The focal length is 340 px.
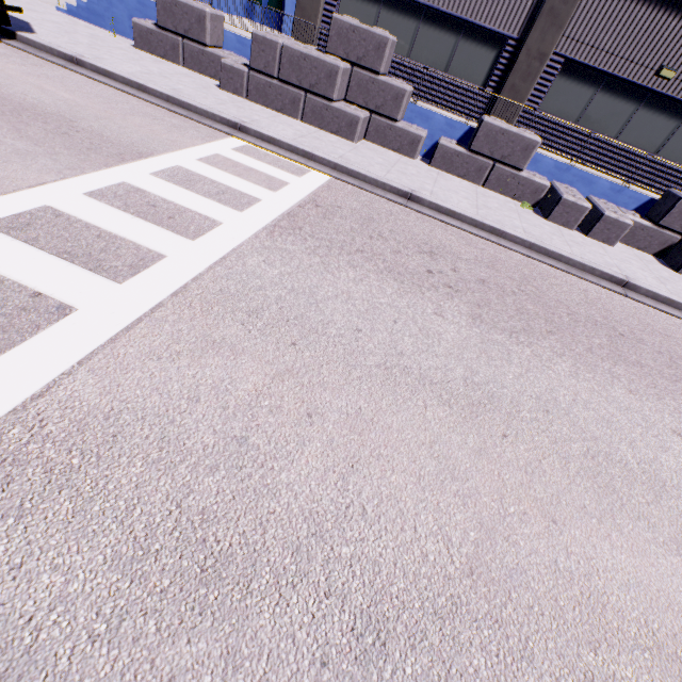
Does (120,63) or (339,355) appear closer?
(339,355)

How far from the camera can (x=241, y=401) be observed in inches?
132

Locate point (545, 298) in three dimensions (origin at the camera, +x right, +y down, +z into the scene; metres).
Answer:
(4.28, -0.88, 7.15)

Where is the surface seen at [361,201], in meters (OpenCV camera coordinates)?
(0.50, -3.37, 8.27)

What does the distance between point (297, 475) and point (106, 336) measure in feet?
7.85

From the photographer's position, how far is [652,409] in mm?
5266

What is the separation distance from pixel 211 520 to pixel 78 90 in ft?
36.0

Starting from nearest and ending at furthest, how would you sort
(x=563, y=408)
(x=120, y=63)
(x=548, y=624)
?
1. (x=548, y=624)
2. (x=563, y=408)
3. (x=120, y=63)

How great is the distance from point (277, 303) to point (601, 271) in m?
8.75

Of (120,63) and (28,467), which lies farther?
(120,63)

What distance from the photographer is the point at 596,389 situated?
206 inches

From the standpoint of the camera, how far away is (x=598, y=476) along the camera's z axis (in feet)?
12.9

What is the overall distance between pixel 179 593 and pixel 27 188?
5.80 m

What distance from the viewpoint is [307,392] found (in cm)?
364

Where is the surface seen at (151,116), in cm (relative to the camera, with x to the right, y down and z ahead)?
(-469, -557, 846)

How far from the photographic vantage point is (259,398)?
343cm

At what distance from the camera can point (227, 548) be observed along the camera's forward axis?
2.44 metres

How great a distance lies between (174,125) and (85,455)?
8.83m

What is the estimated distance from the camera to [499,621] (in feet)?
8.49

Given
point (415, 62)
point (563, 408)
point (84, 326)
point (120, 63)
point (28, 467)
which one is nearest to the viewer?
point (28, 467)

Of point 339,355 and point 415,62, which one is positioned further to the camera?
point 415,62

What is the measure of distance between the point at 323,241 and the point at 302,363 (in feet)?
10.2

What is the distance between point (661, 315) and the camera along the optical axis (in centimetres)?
836
